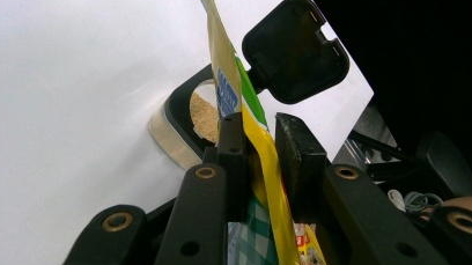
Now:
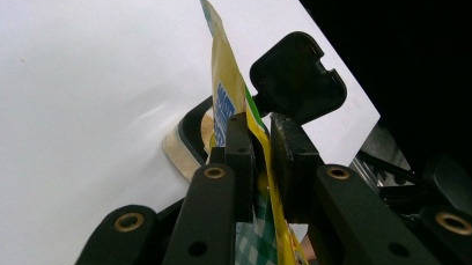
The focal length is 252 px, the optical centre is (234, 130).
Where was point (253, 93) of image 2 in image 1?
[247, 68]
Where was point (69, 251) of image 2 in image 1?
[51, 243]
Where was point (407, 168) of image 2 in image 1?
[394, 145]
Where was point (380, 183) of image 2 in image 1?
[367, 160]
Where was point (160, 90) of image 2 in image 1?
[143, 67]
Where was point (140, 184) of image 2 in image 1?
[126, 169]
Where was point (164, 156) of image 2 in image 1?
[151, 139]
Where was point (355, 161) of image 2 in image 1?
[345, 140]
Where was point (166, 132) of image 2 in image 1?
[151, 112]
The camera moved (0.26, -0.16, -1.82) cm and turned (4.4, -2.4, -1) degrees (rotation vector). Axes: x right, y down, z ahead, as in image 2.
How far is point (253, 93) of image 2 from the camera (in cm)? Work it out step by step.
In image 1: (247, 68)
Lens distortion: small
With the camera's turn undone = (247, 68) rotated by (-4.4, 2.4, 1) degrees = (258, 88)
Disparity in x = 258 - 253 = 5 px, too small to triangulate
Depth ≈ 35.9 cm
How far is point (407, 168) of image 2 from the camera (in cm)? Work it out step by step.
In image 1: (394, 145)
Lens distortion: small
With the camera's turn undone = (394, 145) rotated by (-4.4, 2.4, 1) degrees = (410, 168)
Disparity in x = 410 - 407 = 3 px, too small to triangulate
Depth ≈ 146.4 cm
